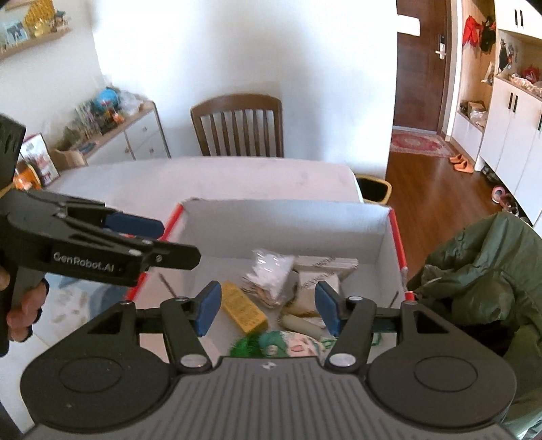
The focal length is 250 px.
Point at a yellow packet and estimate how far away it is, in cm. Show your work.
Position in the image: (242, 306)
Endpoints: (230, 318), (250, 299)
Span in pixels = sqrt((250 - 230)^2 + (318 - 299)^2) = 28 px
True span ≈ 3.4 cm
Depth = focal length * true span / span in pixels = 250 * 3.4 / 28 = 30.4 cm
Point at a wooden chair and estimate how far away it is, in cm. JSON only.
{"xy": [237, 125], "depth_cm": 119.4}
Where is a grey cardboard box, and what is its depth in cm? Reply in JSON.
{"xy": [281, 223], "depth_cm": 33.3}
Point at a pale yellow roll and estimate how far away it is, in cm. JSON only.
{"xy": [300, 325], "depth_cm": 27.8}
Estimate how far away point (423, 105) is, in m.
2.241
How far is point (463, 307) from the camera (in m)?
0.445
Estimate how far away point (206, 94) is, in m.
1.184
